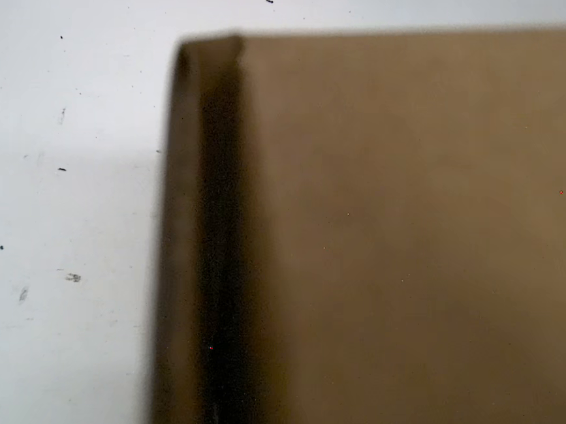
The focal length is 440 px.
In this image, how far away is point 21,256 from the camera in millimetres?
202

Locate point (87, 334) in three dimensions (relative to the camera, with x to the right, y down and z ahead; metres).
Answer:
(-0.088, 0.051, 0.183)

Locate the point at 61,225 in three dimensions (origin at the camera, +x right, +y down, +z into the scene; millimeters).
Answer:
(-117, 6, 215)

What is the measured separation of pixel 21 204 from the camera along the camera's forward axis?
0.220 m

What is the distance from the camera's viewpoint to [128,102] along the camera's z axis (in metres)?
0.273

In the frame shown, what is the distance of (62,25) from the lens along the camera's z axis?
1.035ft

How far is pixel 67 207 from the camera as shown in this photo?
8.75 inches

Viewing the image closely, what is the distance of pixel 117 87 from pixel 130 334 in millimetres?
164

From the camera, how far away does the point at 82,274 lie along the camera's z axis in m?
0.200

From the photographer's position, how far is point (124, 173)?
240mm

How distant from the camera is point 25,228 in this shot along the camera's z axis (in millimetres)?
212

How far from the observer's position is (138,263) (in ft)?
0.680

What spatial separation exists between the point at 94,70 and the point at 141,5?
0.254 ft

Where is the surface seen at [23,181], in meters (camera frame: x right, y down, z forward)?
(-0.146, -0.016, 0.230)
